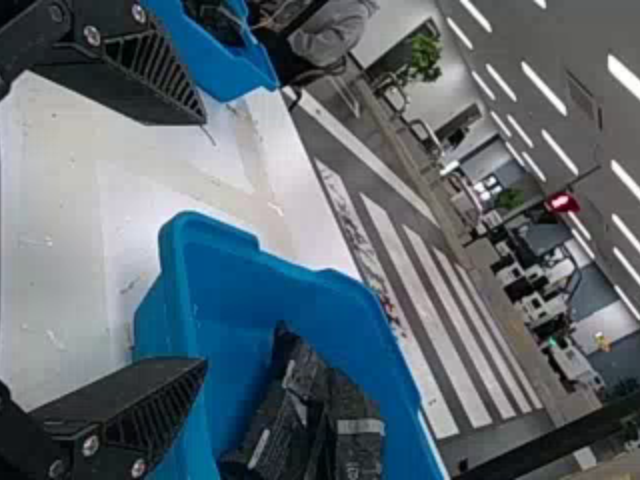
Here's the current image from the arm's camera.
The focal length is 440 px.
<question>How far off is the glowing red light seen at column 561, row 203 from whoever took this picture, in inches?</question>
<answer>247.1 inches.</answer>
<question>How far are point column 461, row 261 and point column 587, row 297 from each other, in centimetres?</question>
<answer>Around 378.5 centimetres, point to point.</answer>
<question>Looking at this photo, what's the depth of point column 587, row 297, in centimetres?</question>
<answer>I'd say 840.9 centimetres.</answer>
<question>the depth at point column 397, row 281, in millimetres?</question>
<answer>I'd estimate 3482 millimetres.</answer>
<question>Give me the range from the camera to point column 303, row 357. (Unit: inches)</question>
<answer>Maybe 12.9 inches.</answer>
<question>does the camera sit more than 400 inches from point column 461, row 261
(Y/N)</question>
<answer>N</answer>
